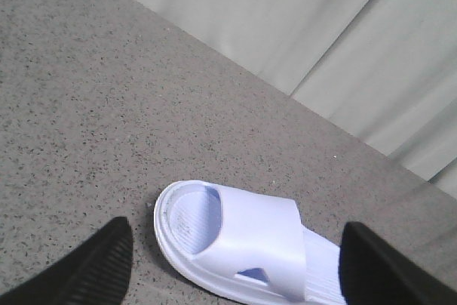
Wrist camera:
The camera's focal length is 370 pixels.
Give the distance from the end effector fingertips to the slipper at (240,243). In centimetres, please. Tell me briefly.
Looks like 18.0 centimeters.

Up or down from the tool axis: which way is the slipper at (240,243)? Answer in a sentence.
Move the gripper down.

